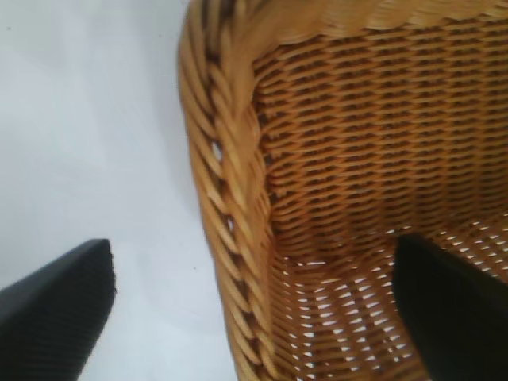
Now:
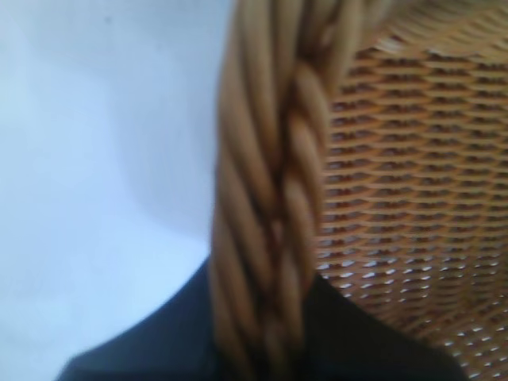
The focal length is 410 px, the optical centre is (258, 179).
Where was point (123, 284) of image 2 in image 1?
[152, 196]
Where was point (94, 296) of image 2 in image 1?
[128, 207]
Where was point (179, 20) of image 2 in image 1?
out of view
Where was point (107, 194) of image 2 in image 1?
[134, 112]
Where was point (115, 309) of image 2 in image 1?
[146, 219]
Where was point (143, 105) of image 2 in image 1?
[161, 30]
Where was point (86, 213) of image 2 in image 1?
[117, 130]
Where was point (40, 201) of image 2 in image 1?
[78, 118]
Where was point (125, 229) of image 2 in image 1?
[151, 145]
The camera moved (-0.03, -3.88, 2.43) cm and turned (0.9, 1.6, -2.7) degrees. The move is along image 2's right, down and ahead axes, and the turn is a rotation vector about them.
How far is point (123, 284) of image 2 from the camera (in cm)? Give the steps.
In image 1: (152, 196)
Lens distortion: small
Without the rotation = (152, 196) rotated by (-0.9, -1.6, 2.7) degrees = (139, 197)
Disparity in y = 197 - 284 = -87 px
Pixels from centre = 197 - 179 = 18 px
Depth = (focal length · move down - pixels from centre · move ahead) / disparity = (410 · (-3.88) - 18 · 2.43) / (-87) = (-1590.8 - 43.74) / (-87) = -1634.54 / (-87) = 18.8 cm
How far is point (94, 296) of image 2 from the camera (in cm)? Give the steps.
In image 1: (128, 207)
Lens distortion: small
Without the rotation = (128, 207) rotated by (-0.9, -1.6, 2.7) degrees = (114, 207)
Disparity in y = 207 - 296 = -89 px
Pixels from centre = 207 - 179 = 28 px
Depth = (focal length · move down - pixels from centre · move ahead) / disparity = (410 · (-3.88) - 28 · 2.43) / (-89) = (-1590.8 - 68.04) / (-89) = -1658.84 / (-89) = 18.6 cm
